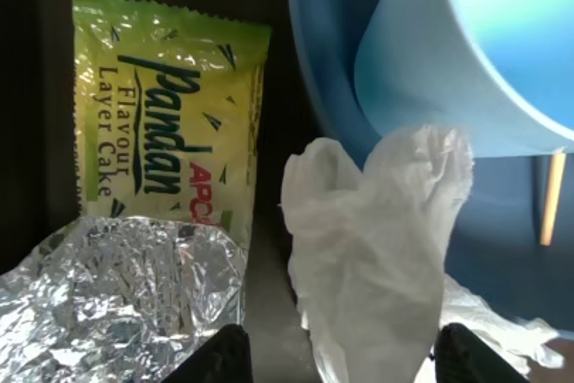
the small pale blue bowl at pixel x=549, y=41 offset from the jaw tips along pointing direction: 7.8 cm
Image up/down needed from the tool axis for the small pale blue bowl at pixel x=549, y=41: up
